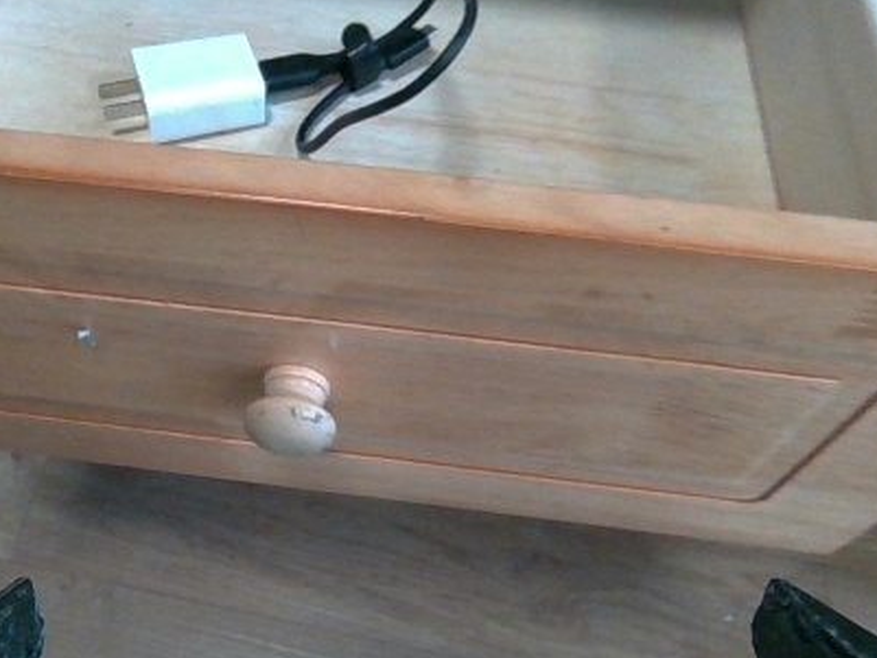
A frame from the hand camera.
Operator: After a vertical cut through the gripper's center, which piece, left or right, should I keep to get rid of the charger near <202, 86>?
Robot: right
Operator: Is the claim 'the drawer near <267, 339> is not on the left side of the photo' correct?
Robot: no
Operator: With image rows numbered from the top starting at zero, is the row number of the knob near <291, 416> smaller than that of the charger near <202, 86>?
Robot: no
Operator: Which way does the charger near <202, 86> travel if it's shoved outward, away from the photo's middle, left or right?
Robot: left
